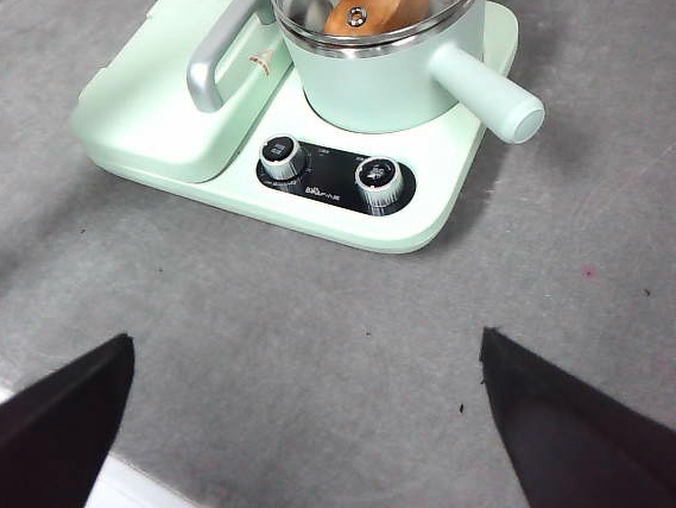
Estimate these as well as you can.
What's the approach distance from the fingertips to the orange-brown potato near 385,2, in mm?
307 millimeters
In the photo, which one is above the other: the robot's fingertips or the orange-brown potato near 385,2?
the orange-brown potato near 385,2
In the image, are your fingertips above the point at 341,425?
yes
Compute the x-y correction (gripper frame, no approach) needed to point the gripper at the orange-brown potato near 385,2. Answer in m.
right: 0.057 meters and up: 0.078 meters
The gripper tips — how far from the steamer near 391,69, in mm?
285 millimeters
